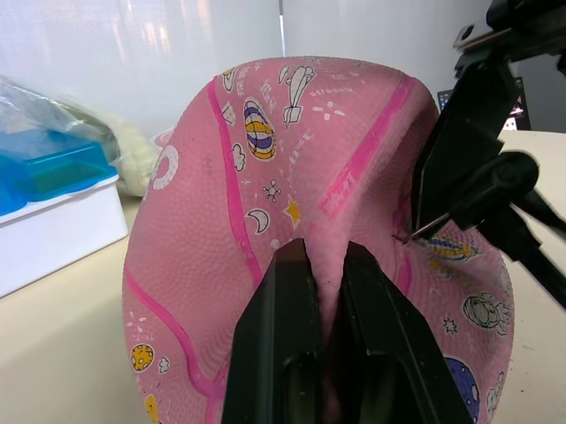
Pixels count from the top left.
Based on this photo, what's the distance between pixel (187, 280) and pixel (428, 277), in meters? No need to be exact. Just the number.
0.08

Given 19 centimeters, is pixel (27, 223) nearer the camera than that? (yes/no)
No

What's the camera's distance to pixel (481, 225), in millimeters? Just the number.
119

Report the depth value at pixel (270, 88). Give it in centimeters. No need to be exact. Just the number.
11

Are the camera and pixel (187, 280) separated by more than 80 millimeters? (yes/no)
Yes

